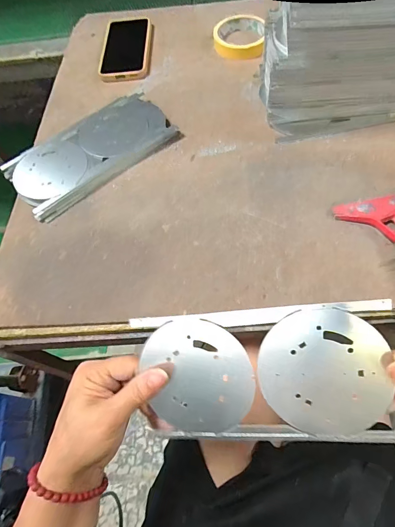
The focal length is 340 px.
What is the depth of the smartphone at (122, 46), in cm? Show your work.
Edge pixels: (125, 19), (125, 80)
Physical size across the line of sight ≈ 10.6 cm
Apparent size = 80 - 19 = 61 px
Distance from the camera = focal length × physical size / apparent size = 340 × 10.6 / 61 = 59.1 cm
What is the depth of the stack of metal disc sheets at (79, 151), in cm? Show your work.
Edge pixels: (20, 198), (159, 107)
Physical size across the line of sight ≈ 22.9 cm
Apparent size = √((159 - 20)² + (198 - 107)²) = 166 px
Distance from the camera = focal length × physical size / apparent size = 340 × 22.9 / 166 = 46.9 cm
